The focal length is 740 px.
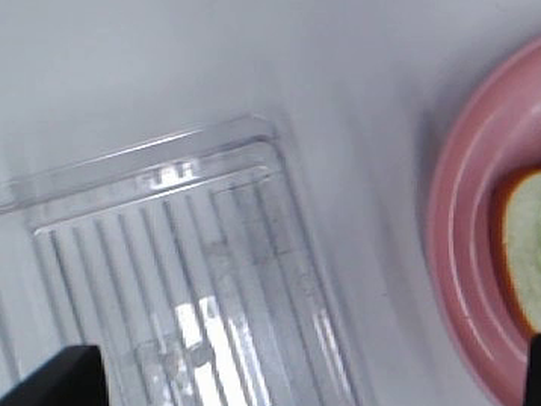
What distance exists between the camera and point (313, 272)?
14.05 inches

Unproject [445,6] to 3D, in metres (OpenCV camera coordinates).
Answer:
(0.085, -0.096, 0.360)

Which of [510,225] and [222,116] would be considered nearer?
[510,225]

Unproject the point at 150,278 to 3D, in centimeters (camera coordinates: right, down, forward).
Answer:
(-5.7, 3.6, 36.0)

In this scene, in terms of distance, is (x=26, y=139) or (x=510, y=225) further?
(x=26, y=139)

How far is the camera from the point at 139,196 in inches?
14.23

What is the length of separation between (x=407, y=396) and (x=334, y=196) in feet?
0.333

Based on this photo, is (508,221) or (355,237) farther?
(355,237)

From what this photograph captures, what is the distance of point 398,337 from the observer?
1.169 feet

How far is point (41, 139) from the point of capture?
364 millimetres

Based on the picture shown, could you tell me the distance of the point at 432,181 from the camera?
1.111 ft

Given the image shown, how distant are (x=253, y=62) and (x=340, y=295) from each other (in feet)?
0.395

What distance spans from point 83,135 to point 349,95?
129mm

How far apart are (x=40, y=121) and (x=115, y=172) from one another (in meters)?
0.044

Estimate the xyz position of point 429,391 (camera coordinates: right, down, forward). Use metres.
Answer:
(0.076, 0.090, 0.355)

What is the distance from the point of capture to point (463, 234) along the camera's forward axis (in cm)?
34.8

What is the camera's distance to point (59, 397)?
0.331 ft

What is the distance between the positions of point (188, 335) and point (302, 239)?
0.071 metres

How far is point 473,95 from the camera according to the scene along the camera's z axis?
1.078ft

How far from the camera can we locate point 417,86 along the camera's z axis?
359 mm

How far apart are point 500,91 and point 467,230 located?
0.067 metres
